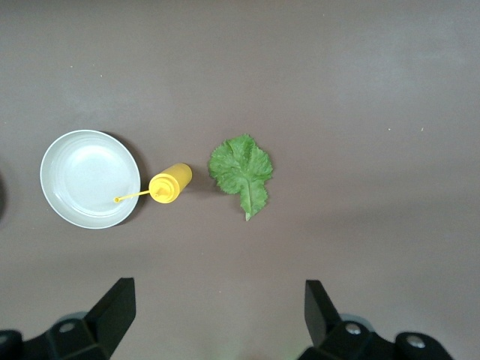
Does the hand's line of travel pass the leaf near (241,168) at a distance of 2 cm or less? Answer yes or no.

no

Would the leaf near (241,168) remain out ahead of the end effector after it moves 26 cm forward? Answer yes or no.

yes

